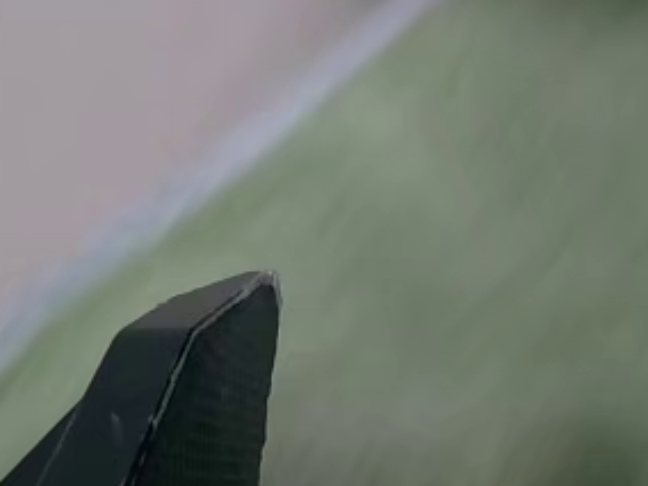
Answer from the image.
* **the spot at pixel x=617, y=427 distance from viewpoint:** 12.8 cm
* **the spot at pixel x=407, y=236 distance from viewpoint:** 16.2 cm
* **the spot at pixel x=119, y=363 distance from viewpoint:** 7.7 cm
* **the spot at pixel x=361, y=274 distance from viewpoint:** 15.9 cm
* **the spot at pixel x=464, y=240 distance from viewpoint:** 15.8 cm
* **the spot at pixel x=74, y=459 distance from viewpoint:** 6.8 cm
